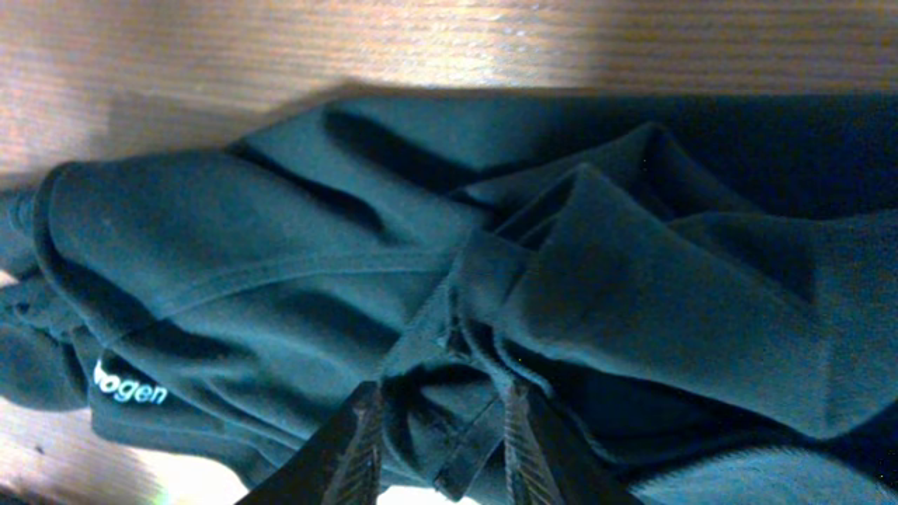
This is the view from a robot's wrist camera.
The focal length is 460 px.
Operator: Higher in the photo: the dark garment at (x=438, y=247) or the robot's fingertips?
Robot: the dark garment at (x=438, y=247)
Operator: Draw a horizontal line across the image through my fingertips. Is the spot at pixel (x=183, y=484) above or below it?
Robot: below
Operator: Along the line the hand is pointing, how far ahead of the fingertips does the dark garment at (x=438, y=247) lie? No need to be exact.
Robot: 63 mm
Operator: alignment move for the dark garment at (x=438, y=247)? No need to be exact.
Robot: left 2 mm / up 11 mm
